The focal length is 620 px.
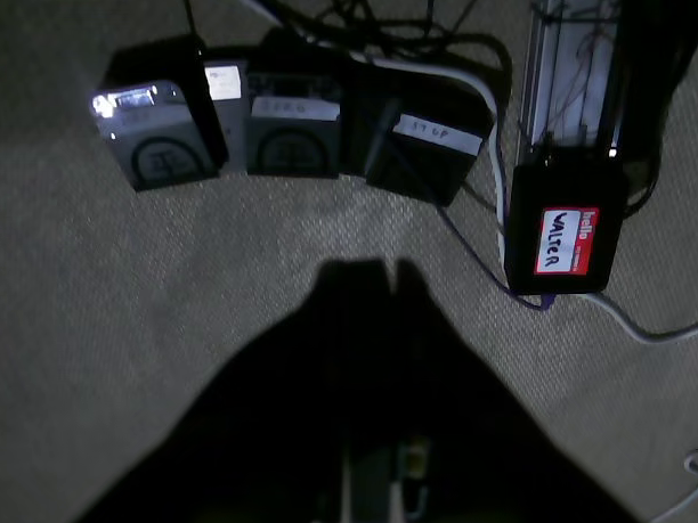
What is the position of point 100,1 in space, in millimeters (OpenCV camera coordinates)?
(-227, -237, 590)

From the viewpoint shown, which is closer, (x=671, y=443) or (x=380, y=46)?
(x=380, y=46)

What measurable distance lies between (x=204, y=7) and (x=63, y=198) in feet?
0.886

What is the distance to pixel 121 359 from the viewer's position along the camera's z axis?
83.5 cm

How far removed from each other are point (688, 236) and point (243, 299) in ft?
1.809

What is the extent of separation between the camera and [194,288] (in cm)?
76.8

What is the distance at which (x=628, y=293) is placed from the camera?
0.801 meters

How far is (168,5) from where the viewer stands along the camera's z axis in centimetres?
59.4

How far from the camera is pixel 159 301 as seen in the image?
2.562 ft

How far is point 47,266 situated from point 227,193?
251 mm

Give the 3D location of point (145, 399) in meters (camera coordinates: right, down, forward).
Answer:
(-0.289, 0.197, 0.875)

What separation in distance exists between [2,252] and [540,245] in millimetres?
614

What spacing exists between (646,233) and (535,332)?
7.35 inches

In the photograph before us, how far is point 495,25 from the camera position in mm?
602

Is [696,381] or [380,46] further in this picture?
[696,381]

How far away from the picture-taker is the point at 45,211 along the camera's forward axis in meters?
0.715

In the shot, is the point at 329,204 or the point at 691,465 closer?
the point at 329,204

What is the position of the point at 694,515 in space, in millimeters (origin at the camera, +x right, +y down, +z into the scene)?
(608, 448, 1046)

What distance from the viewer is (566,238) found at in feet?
1.970

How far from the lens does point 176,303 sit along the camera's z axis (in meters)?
0.782

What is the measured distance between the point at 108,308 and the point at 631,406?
2.464 feet
